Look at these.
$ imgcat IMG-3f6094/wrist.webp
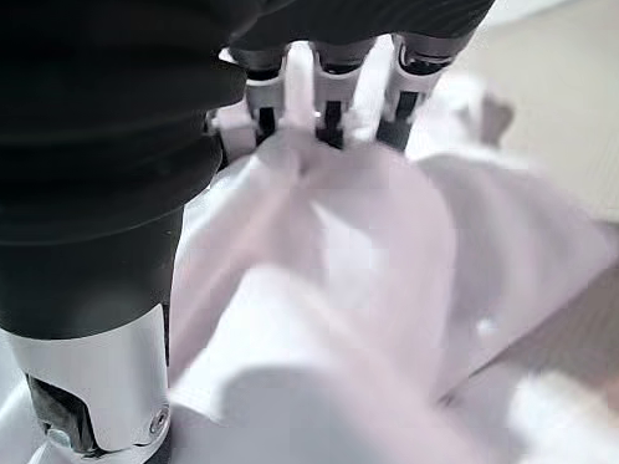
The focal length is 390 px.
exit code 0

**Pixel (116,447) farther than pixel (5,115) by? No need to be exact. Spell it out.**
Three centimetres

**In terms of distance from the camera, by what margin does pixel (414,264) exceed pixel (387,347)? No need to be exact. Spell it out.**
Two centimetres

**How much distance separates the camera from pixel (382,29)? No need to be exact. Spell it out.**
Eight centimetres

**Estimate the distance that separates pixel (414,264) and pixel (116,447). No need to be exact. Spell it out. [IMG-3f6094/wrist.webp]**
Ten centimetres

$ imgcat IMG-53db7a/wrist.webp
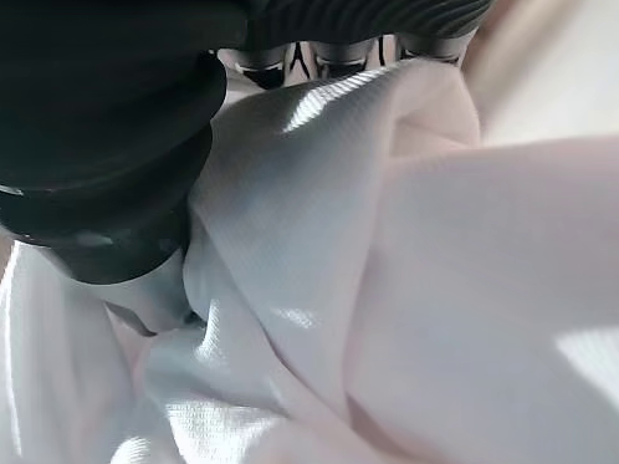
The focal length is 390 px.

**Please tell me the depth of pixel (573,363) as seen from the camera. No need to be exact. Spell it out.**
Eight centimetres

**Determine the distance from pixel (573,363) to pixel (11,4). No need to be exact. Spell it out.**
Ten centimetres

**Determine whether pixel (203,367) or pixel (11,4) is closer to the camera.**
Pixel (11,4)

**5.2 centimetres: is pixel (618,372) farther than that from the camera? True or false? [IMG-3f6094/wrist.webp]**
True

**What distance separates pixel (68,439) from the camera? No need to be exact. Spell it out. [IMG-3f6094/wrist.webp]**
Six centimetres

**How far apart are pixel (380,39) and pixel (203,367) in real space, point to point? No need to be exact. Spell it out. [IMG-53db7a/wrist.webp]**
Eight centimetres

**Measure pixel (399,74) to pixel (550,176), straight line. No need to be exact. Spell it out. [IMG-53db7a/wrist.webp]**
Three centimetres

